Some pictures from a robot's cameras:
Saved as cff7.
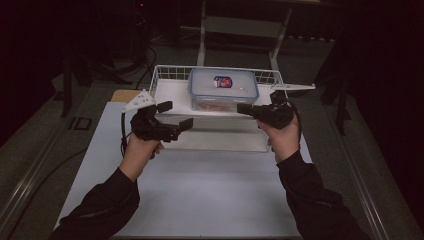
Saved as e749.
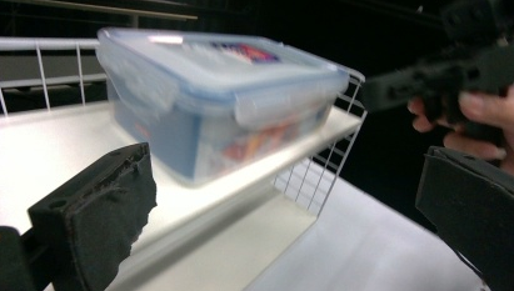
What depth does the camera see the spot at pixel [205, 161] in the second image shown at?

17.8 cm

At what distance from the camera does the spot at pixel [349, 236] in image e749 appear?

45.7 cm

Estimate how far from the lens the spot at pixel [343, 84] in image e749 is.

28.1 cm

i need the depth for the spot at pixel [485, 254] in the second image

6.8 cm

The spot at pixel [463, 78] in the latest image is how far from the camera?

19.3 cm

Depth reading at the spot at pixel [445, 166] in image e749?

7.9 cm

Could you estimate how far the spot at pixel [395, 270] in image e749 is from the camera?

41.6 cm

